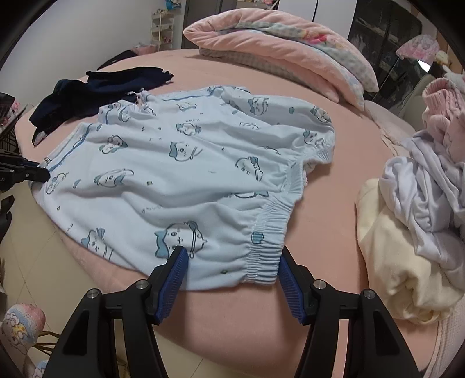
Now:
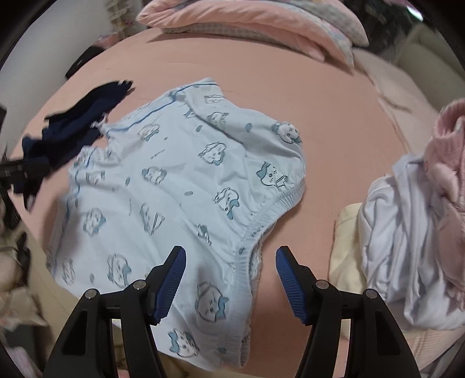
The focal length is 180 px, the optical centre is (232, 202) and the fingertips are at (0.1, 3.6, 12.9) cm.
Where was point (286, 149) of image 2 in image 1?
[322, 125]
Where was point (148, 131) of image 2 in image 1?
[185, 106]
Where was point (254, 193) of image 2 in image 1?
[294, 148]
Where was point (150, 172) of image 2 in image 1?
[184, 127]
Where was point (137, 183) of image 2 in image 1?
[169, 131]
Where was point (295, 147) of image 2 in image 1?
[329, 125]
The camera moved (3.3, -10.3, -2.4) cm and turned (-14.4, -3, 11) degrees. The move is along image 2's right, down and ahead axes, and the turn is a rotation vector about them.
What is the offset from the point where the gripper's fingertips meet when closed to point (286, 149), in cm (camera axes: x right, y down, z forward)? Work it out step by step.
Match in image 1: (322, 125)
Lens distortion: too large to triangulate
Depth ≈ 19.4 cm
Right of the camera ≈ 6.3 cm
Down from the camera ≈ -6.1 cm
From the fingertips = (right, down, depth) - fingertips = (6.3, -6.1, 19.4) - (0.1, 3.6, 12.9) = (6.2, -9.7, 6.5) cm
If I closed now, would that point be between the fingertips? no
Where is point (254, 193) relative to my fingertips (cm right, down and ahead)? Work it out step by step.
Match in image 1: (294, 148)
Lens distortion: small
Corrected for the turn = (294, 148) rotated by (14.4, 3, -11) degrees = (296, 78)
Disparity in y = 78 - 193 = -115 px
Pixels from centre = 78 - 202 = -124 px
Depth = (focal length · move down - pixels from centre · move ahead) / disparity = (180 · (-10.3) - (-124) · (-2.4)) / (-115) = (-1854 - 297.6) / (-115) = -2151.6 / (-115) = 18.7 cm
Right of the camera = (x - centre x) · depth / focal length = (254 - 232) · 18.7 / 180 = 2.3 cm
Down from the camera = (y - centre y) · depth / focal length = (193 - 202) · 18.7 / 180 = -0.9 cm
From the fingertips = (right, down, depth) - fingertips = (2.3, -0.9, 18.7) - (0.1, 3.6, 12.9) = (2.2, -4.5, 5.8) cm
If I closed now, would that point be between the fingertips? no
